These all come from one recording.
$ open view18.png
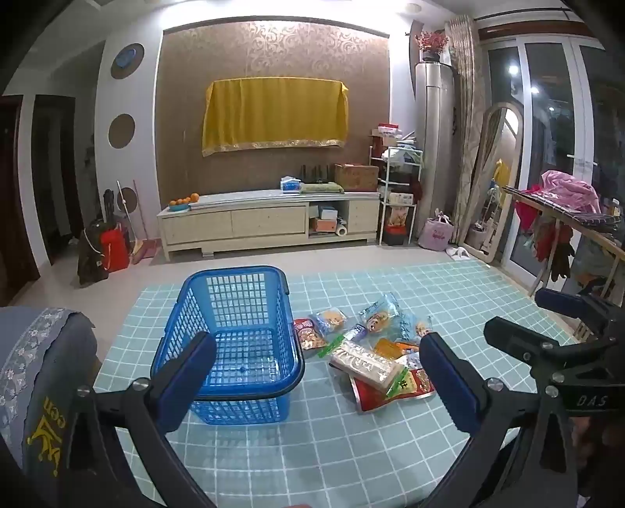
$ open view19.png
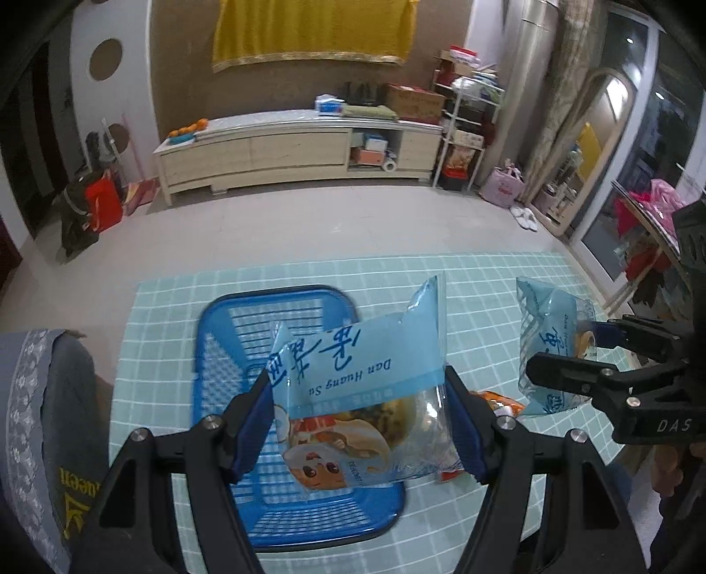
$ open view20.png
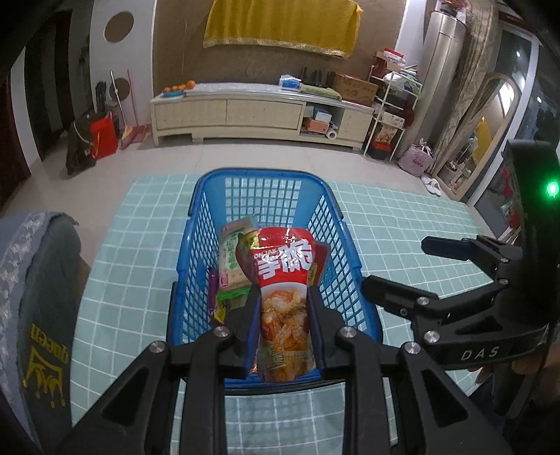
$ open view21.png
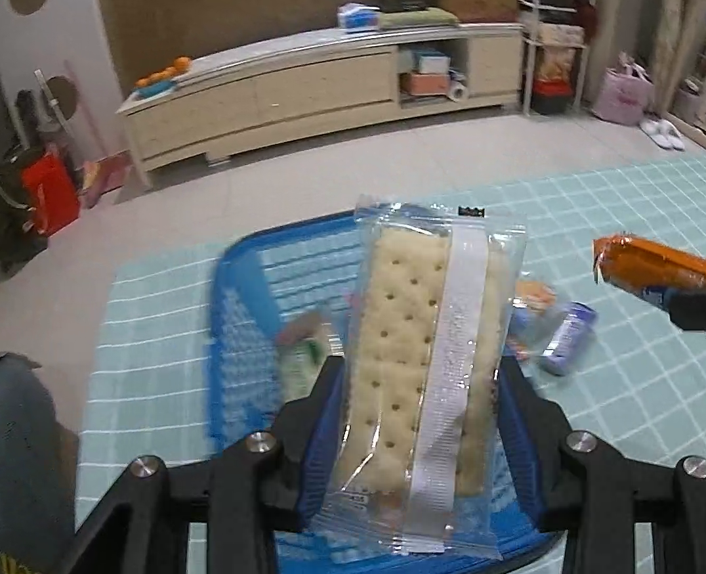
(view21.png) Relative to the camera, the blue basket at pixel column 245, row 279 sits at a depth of 1 ft.
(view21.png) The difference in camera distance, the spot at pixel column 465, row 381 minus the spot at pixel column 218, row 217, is -4 ft.
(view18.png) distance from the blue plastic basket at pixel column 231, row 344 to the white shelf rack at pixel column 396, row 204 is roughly 6 ft
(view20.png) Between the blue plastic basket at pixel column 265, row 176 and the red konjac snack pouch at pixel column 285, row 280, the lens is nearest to the red konjac snack pouch.
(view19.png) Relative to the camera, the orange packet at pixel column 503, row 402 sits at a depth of 1 ft.
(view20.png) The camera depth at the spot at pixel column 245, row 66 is 4 ft.
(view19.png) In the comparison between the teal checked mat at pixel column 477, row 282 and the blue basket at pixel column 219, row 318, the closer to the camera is the blue basket.
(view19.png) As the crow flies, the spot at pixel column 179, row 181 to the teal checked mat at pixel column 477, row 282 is 5 ft.
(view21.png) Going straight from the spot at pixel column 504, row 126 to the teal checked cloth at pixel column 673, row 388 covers 5 ft.
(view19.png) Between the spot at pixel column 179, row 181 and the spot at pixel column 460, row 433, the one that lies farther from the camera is the spot at pixel column 179, row 181.
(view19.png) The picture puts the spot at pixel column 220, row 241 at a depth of 4 ft.
